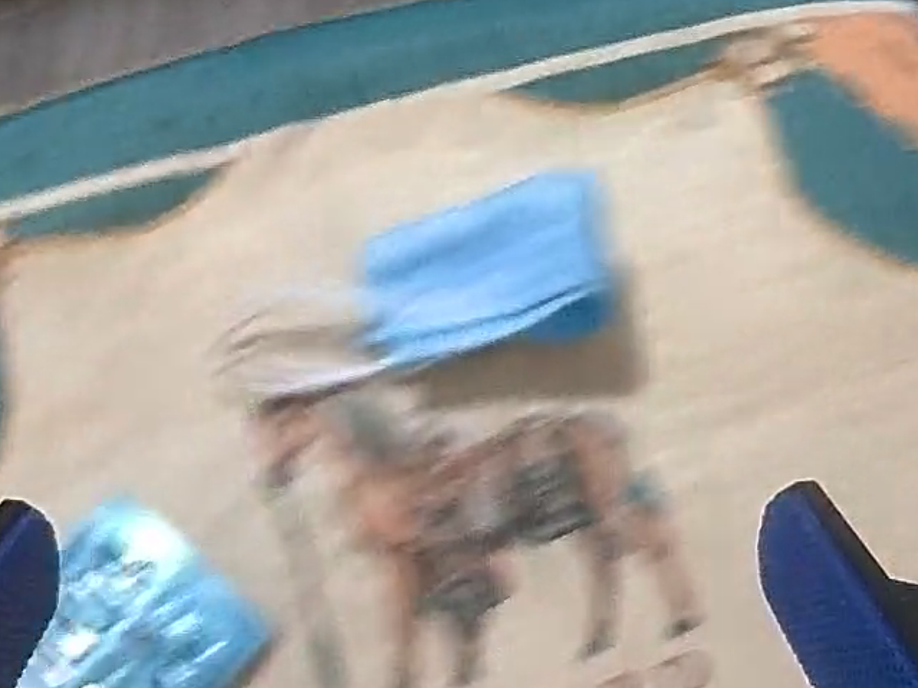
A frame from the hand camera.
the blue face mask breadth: 1.8 inches
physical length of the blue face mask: 3.2 inches
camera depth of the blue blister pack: 9.2 inches
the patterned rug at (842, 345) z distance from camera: 10.6 inches
